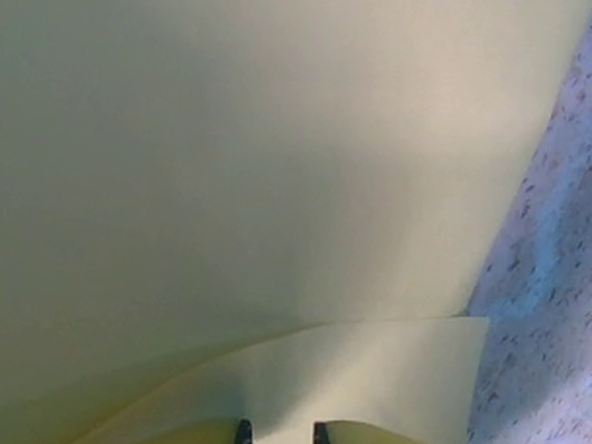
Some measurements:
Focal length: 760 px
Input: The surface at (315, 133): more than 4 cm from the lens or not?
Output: yes
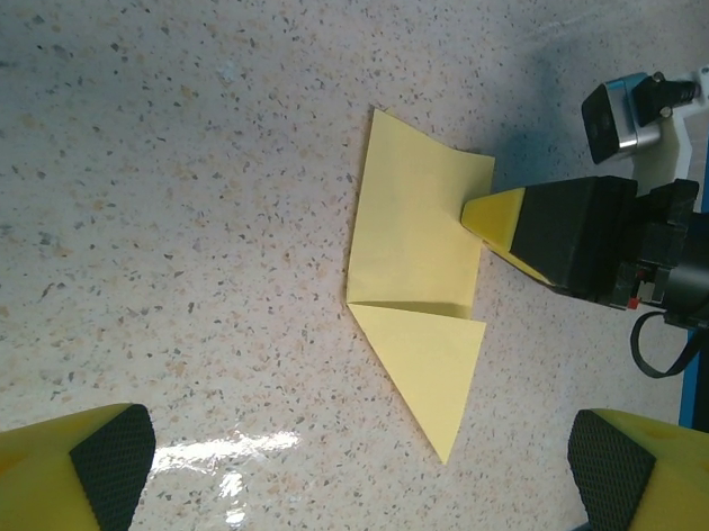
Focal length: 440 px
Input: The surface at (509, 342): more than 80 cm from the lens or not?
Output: no
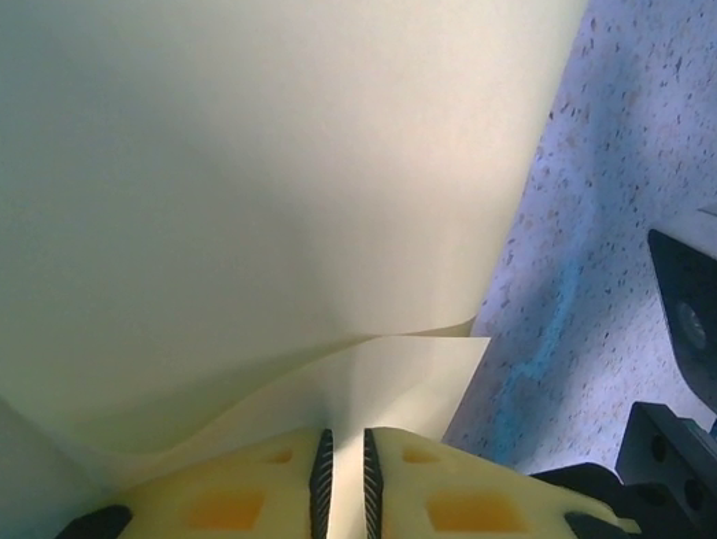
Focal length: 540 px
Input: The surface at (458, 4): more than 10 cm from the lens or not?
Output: no
